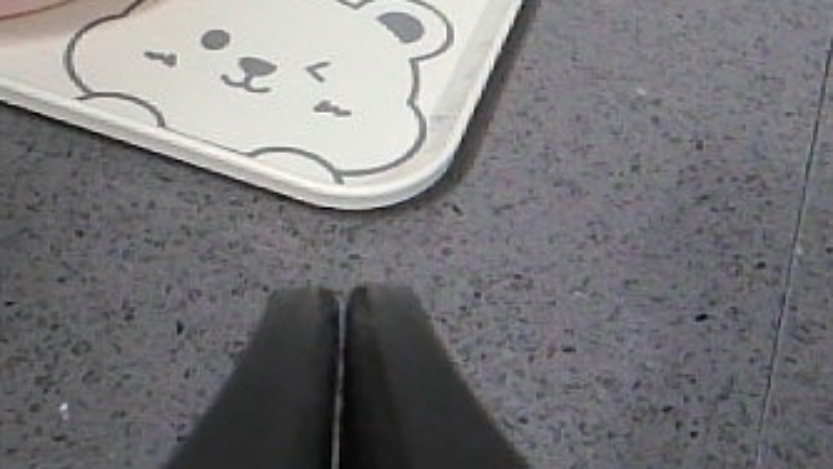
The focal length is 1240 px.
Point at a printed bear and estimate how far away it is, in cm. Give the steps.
Pixel: (250, 61)
Edges: (115, 16), (417, 101)
Size in the image = √((417 − 115)² + (101 − 16)²) = 314 px
Actual size ≈ 10.4 cm
Distance from the camera = focal length × actual size / size in the image = 1240 × 10.4 / 314 = 41.1 cm
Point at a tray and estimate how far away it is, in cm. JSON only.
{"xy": [305, 48], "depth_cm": 40.7}
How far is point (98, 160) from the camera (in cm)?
35.9
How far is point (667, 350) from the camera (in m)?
0.325
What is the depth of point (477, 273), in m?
0.339
